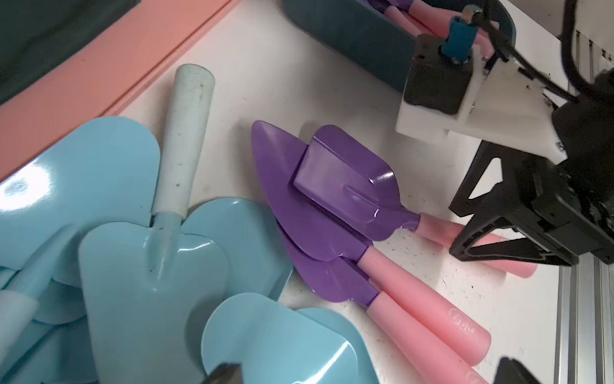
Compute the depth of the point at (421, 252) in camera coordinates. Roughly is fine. 27 cm.
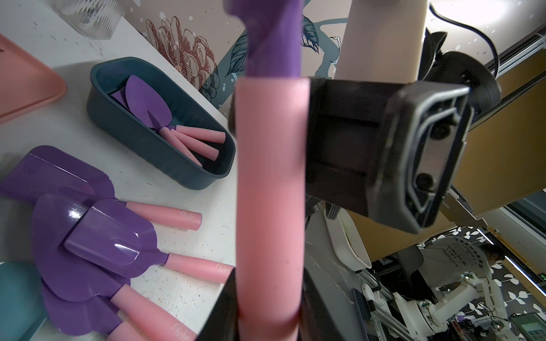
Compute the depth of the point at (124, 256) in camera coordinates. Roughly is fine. 22 cm.
